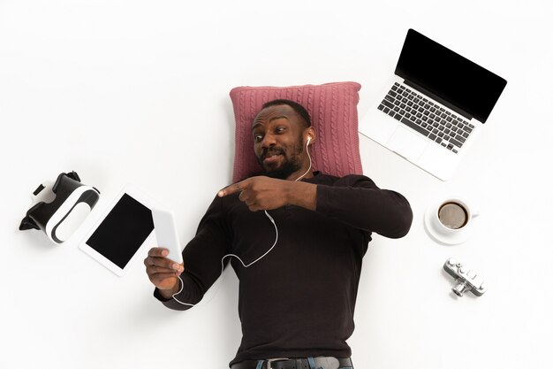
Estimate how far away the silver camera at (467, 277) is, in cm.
172.1
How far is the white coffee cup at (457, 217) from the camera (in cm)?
181.1
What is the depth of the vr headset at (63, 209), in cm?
185.2
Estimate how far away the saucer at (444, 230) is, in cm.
181.3
